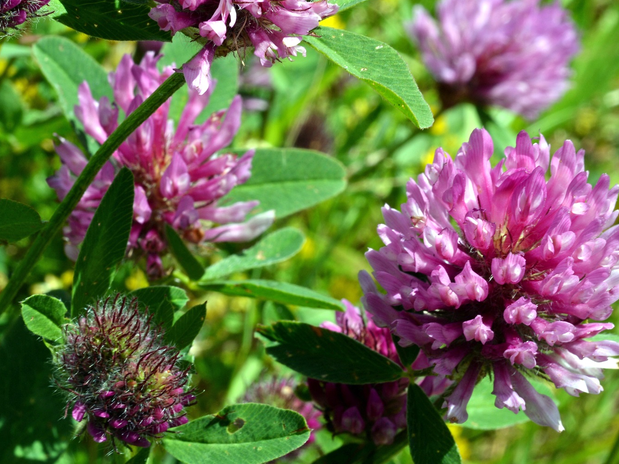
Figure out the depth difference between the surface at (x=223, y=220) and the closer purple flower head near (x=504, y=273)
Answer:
The offset in depth of the surface at (x=223, y=220) relative to the purple flower head near (x=504, y=273) is 33 mm.
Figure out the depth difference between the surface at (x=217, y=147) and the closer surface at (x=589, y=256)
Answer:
The offset in depth of the surface at (x=217, y=147) relative to the surface at (x=589, y=256) is 34 mm.
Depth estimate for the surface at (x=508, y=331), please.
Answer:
The surface at (x=508, y=331) is at a depth of 159 mm.
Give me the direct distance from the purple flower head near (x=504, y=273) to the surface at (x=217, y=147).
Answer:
Measured point to point, the purple flower head near (x=504, y=273) and the surface at (x=217, y=147) are 48 mm apart.
